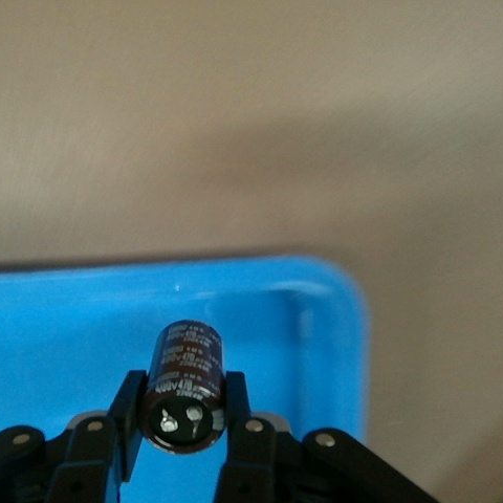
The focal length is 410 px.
**Question:** How much is the width of the capacitor at pixel 181,421? (in m) Tell me briefly.
**Answer:** Somewhere near 0.026 meters.

**Question:** Measure longest side of the capacitor at pixel 181,421. (in m) Tell me briefly.
**Answer:** 0.050 meters.

